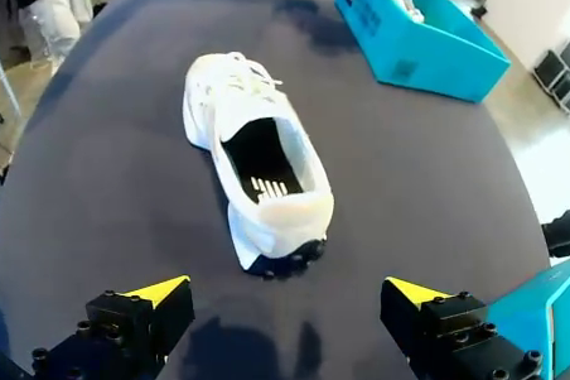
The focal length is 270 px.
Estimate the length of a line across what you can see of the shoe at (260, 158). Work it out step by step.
True size: about 8.4 cm
Edge pixels: (219, 177), (309, 138)
Size in the image = sqrt((309 - 219)^2 + (177 - 138)^2) = 98 px
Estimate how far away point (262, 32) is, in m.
0.463
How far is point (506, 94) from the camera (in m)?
0.586
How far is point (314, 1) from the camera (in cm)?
57.8
